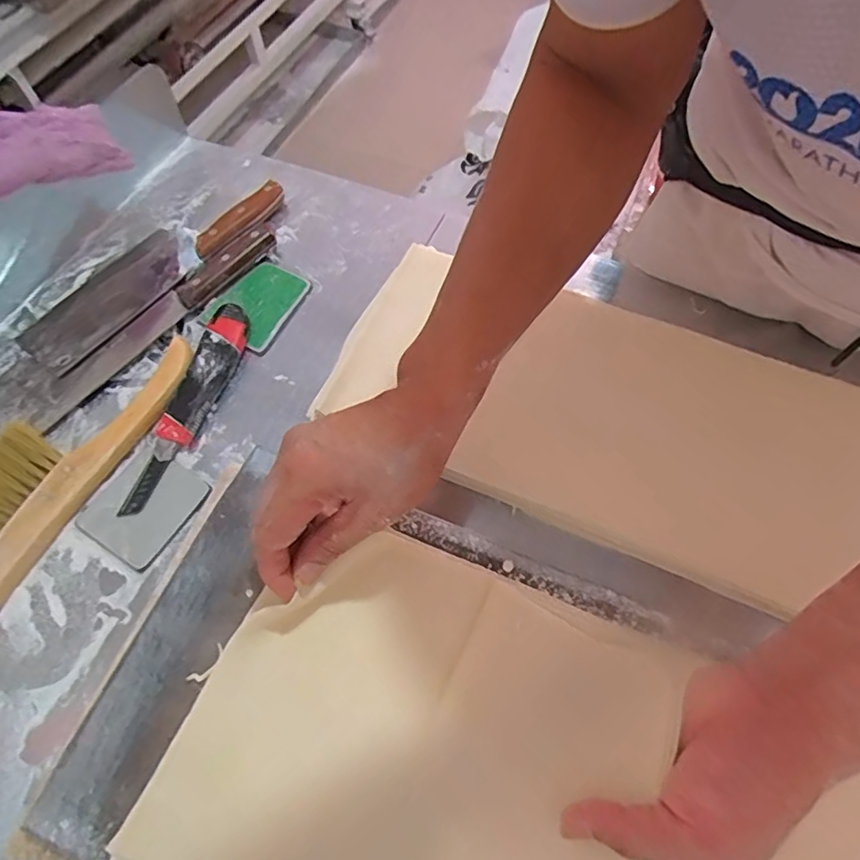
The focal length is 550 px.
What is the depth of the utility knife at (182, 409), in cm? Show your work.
Edges: (239, 306), (131, 516)
Physical size across the line of sight ~ 20.8 cm
Size in pixels = sqrt((239 - 131)**2 + (516 - 306)**2) = 236 px
Depth = focal length * physical size / size in pixels = 550 * 20.8 / 236 = 48.5 cm
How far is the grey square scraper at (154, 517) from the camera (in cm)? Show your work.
Edges: (180, 463), (106, 551)
Physical size across the line of sight ~ 9.5 cm
Size in pixels = sqrt((180 - 106)**2 + (551 - 463)**2) = 115 px
Depth = focal length * physical size / size in pixels = 550 * 9.5 / 115 = 45.4 cm
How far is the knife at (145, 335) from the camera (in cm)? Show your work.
Edges: (32, 422), (272, 229)
Physical size across the line of sight ~ 29.9 cm
Size in pixels = sqrt((272 - 32)**2 + (422 - 229)**2) = 308 px
Depth = focal length * physical size / size in pixels = 550 * 29.9 / 308 = 53.4 cm
